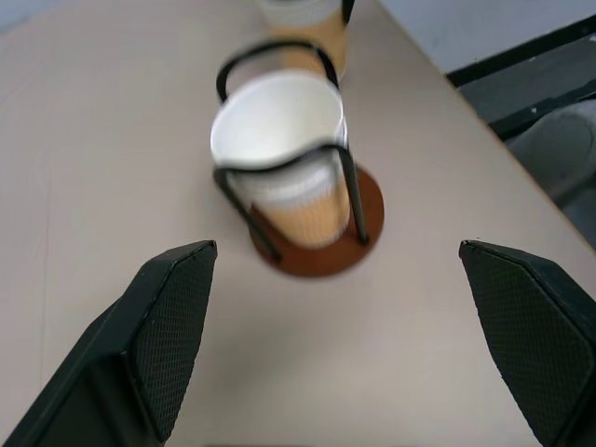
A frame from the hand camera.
1. depth of the point at (295, 162)
A) 27.0 cm
B) 16.5 cm
B
2. the point at (534, 384) vs the point at (509, 175), which is further away
A) the point at (534, 384)
B) the point at (509, 175)
B
3. Which is nearer in depth, the point at (375, 236) or the point at (527, 66)?
A) the point at (527, 66)
B) the point at (375, 236)
B
4. What's the camera's distance to the point at (430, 90)?
A) 31.8 cm
B) 51.0 cm
A
5. Give the depth of the point at (564, 239) relative to the camera.
A) 13.5 cm
B) 7.6 cm
C) 23.9 cm
D) 42.4 cm
C
6. How far are the point at (295, 162) and the point at (375, 236) from each other?
A) 2.5 cm
B) 11.3 cm
C) 5.3 cm
B
